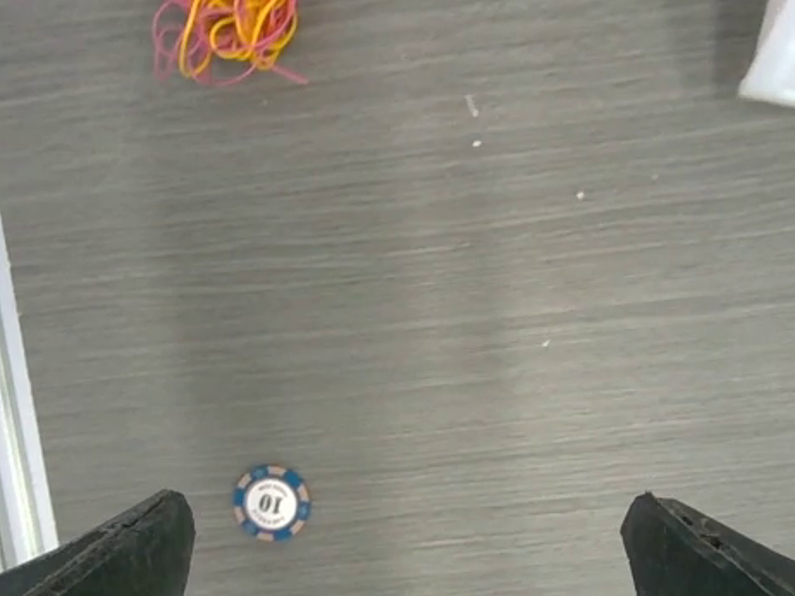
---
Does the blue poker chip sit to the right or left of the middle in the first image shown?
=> left
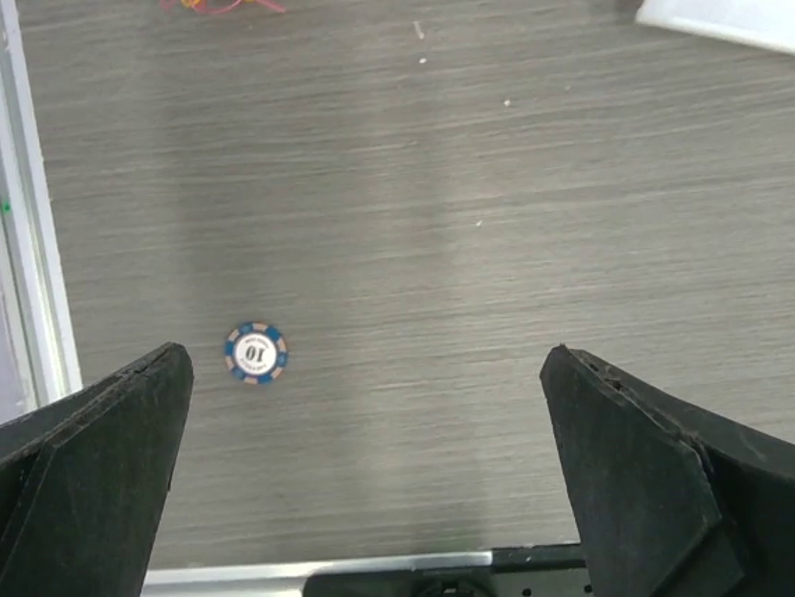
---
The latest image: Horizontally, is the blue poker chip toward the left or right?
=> left
